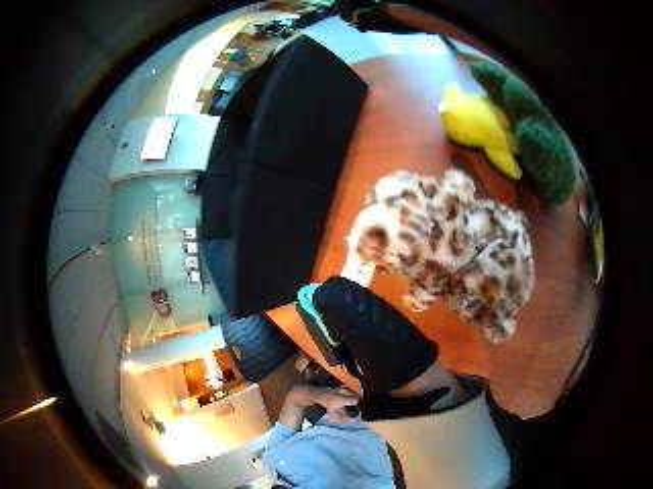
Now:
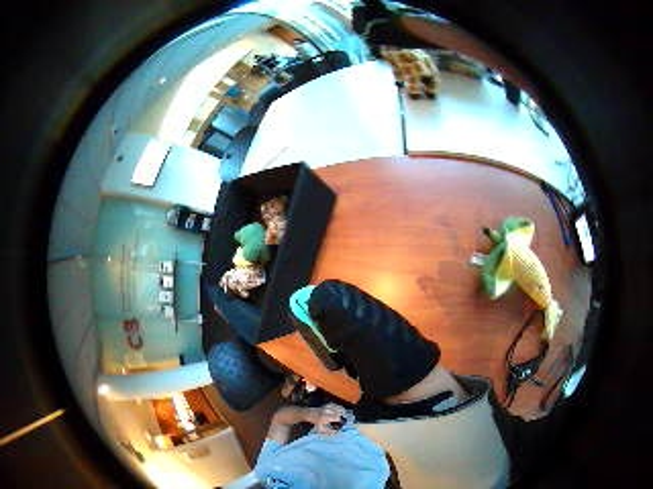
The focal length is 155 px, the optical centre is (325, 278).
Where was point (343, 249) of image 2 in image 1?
[397, 162]
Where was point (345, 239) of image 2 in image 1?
[399, 144]
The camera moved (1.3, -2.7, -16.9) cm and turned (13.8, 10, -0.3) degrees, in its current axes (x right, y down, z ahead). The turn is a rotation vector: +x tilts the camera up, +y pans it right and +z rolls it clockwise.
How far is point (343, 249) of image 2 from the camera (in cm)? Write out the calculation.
In image 1: (397, 162)
Lens distortion: too large to triangulate
Depth ~ 34.4 cm
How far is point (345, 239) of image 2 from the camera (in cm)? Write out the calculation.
In image 1: (399, 144)
Lens distortion: too large to triangulate
Depth ~ 34.2 cm
